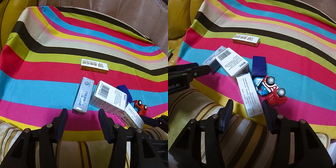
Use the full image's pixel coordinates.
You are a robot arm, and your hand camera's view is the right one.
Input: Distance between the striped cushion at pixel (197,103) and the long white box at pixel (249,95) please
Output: 90 millimeters.
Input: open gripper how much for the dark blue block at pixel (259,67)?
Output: 27 millimeters.
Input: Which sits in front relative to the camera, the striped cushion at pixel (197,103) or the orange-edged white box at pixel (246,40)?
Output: The striped cushion.
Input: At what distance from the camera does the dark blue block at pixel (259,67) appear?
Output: 148 millimeters.
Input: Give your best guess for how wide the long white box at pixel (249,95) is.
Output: 24 millimeters.
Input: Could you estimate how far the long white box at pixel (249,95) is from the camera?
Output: 117 millimeters.
